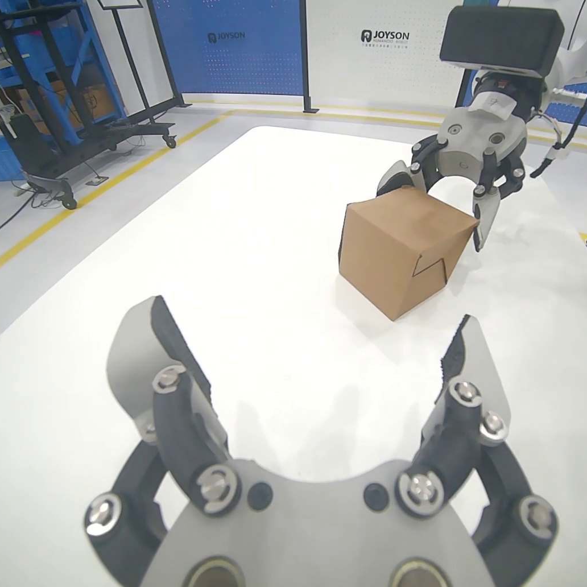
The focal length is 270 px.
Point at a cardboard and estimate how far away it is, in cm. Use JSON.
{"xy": [402, 240], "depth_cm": 20.8}
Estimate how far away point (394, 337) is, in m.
0.243
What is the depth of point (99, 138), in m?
1.908
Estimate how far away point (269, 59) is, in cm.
249.4
